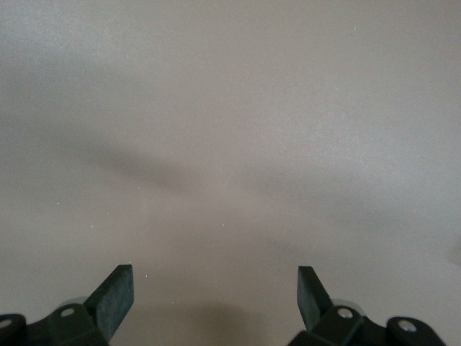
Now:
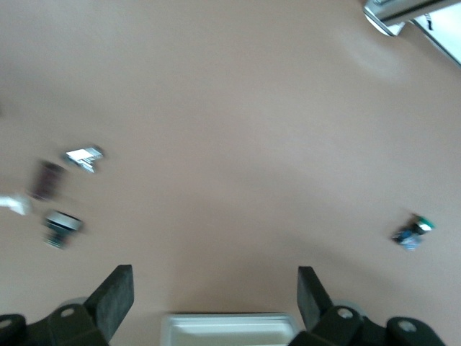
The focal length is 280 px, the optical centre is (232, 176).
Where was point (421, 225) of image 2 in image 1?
out of view
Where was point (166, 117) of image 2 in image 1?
[28, 102]
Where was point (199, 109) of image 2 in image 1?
[82, 81]
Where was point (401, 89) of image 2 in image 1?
out of view
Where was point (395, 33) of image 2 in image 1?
out of view
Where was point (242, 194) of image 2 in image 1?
[190, 221]
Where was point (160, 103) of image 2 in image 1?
[11, 77]
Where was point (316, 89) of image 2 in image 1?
[293, 14]
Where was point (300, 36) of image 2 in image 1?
out of view
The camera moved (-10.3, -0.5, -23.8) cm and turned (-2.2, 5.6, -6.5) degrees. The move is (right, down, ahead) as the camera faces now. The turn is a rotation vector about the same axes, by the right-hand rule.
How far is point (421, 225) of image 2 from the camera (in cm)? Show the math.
Match in image 1: out of view, so can't triangulate
Depth by eye ~ 63.5 cm
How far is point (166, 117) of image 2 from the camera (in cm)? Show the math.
Match in image 1: (28, 102)
Lens distortion: small
Corrected for the turn = (28, 102) rotated by (2.2, -5.6, 6.5) degrees = (-9, 57)
Shift in x = -9 - 166 = -175 px
Pixels from centre = -9 - 232 = -241 px
Depth = (focal length * move right - pixels from centre * move ahead) / shift = (280 * (-10.3) - (-241) * (-23.8)) / (-175) = (-2884 - 5735.8) / (-175) = -8619.8 / (-175) = 49.3 cm
